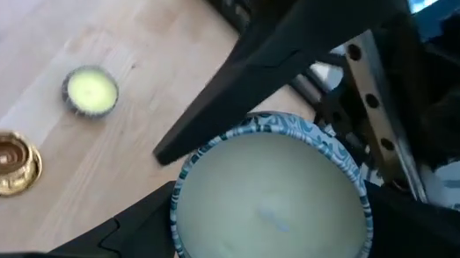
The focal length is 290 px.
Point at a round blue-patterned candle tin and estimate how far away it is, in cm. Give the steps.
Position in the image: (273, 228)
Endpoints: (171, 203), (368, 203)
Span in pixels = 368 − 171 = 197 px
Actual span ≈ 5.8 cm
Depth = focal length × actual span ÷ span in pixels = 290 × 5.8 ÷ 197 = 8.5 cm
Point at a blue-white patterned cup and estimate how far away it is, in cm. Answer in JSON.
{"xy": [284, 124], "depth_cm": 7.8}
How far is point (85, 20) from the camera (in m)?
0.376
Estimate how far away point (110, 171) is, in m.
0.374
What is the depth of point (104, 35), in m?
0.389
